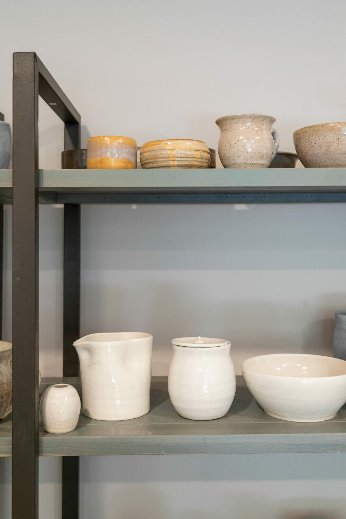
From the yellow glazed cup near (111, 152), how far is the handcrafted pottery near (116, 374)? ~36.4 cm.
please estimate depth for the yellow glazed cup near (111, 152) ~113.2 cm.
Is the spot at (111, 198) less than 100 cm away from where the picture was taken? No.
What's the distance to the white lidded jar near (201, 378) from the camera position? ~112.1 cm.
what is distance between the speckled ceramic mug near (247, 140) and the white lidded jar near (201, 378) ~39.7 cm.
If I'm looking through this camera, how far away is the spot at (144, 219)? ~143.7 cm.
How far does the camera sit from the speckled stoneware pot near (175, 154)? ~113.2 cm.
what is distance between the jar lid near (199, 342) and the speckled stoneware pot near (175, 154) ~31.5 cm.
